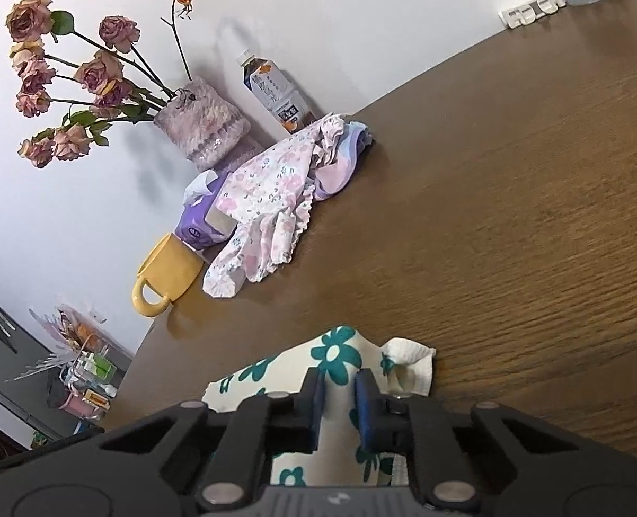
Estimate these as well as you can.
For this image, determine the depth of the surface at [91, 288]. A rough figure will do. Don't use digits.

One hundred forty-six centimetres

Tell me how far into the scene the surface at [228, 448] sits, measured from the camera. A rough figure will do. Don't use digits.

Seven centimetres

Looking at this photo, what's the depth of the surface at [434, 365]? A rough figure will do. Don't use digits.

Nineteen centimetres

